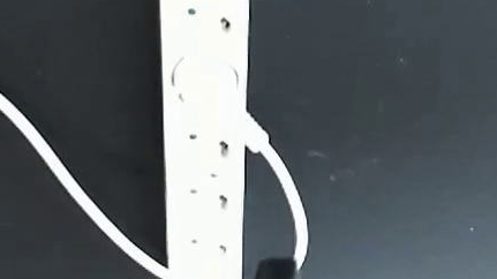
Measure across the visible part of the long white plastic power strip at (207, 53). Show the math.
True size ≈ 4.9 cm
Edge pixels: (160, 53), (247, 53)
Apparent size = 247 - 160 = 87 px
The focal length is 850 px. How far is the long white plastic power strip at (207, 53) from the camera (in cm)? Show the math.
Depth = focal length * true size / apparent size = 850 * 4.9 / 87 = 47.9 cm
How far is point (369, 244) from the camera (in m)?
0.649
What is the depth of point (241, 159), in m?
0.546
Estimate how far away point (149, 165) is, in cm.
56.9
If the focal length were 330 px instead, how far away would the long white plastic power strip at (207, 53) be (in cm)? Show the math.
Depth = focal length * true size / apparent size = 330 * 4.9 / 87 = 18.6 cm
